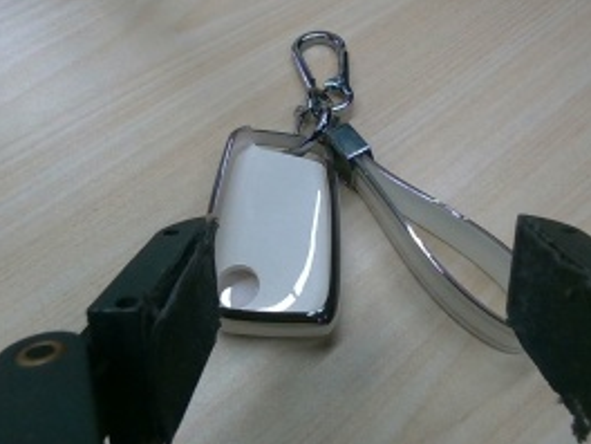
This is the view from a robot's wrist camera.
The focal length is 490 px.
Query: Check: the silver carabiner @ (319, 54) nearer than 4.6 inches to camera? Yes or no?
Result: No
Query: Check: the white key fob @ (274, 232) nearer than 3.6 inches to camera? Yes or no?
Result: No
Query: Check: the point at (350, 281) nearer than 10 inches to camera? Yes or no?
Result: Yes
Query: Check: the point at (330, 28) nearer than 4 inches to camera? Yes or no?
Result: No
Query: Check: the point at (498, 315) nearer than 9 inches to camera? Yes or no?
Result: Yes
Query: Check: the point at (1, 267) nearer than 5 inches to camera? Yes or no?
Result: No
